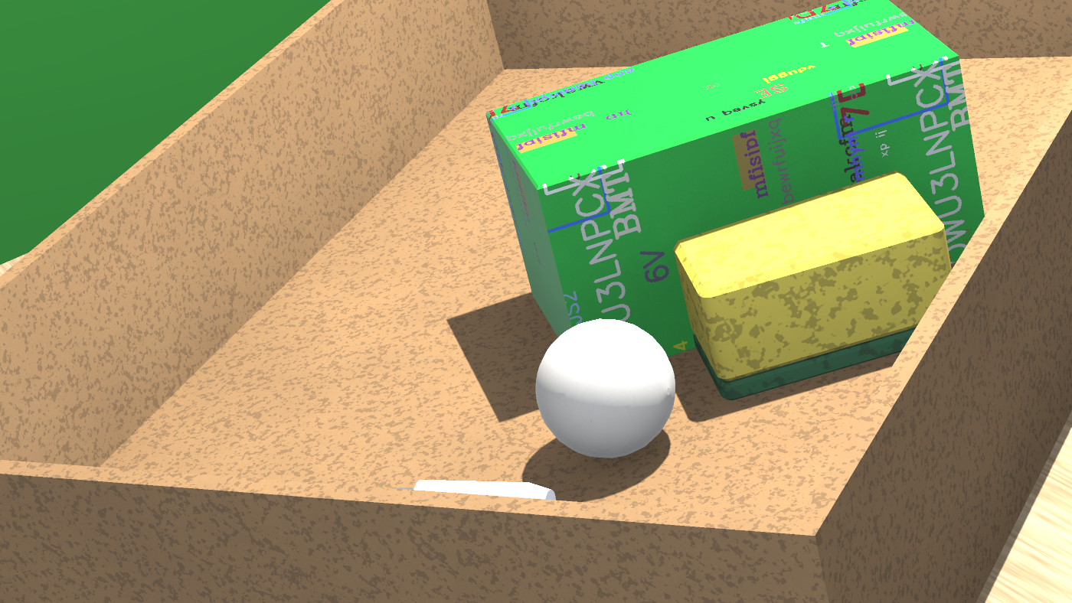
<question>Pick the farther one: the ball at (605, 388) or point (660, 50).
A: point (660, 50) B: the ball at (605, 388)</question>
<answer>A: point (660, 50)</answer>
<question>The box at (726, 153) or point (985, 561), which one's closer?
A: the box at (726, 153) B: point (985, 561)</question>
<answer>B: point (985, 561)</answer>
<question>From the camera, how far is point (429, 112)?
A: 200.6 cm B: 94.7 cm C: 137.9 cm</question>
<answer>B: 94.7 cm</answer>
<question>How much farther into the scene does point (183, 112) lie than point (170, 383)?
A: 236.3 cm B: 497.6 cm C: 112.3 cm D: 53.3 cm</question>
<answer>D: 53.3 cm</answer>
<question>Can you tell how far point (669, 86) is from the camera?
A: 44.4 cm B: 25.8 cm C: 76.7 cm D: 14.9 cm</question>
<answer>C: 76.7 cm</answer>
<question>Distance of point (645, 498) from camera < 30 cm?
A: Yes B: No</question>
<answer>B: No</answer>
